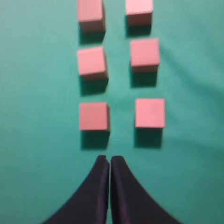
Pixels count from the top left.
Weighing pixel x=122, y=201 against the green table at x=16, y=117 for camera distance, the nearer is pixel x=122, y=201.
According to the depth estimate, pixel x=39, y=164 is 28 cm from the camera.
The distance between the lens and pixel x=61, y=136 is 28 cm.
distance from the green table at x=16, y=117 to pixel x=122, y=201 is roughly 24 cm
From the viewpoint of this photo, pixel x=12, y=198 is 28 cm away.
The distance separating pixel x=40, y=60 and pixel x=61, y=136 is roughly 10 cm.
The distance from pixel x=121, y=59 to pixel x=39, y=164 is 16 cm.
